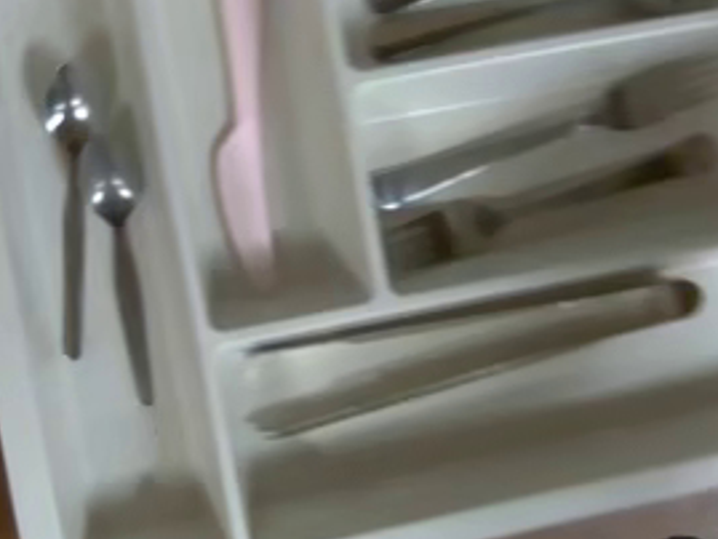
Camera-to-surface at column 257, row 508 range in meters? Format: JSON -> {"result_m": 0.410}
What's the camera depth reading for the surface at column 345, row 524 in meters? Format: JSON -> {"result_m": 0.394}
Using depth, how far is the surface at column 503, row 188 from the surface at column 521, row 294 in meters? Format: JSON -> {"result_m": 0.054}
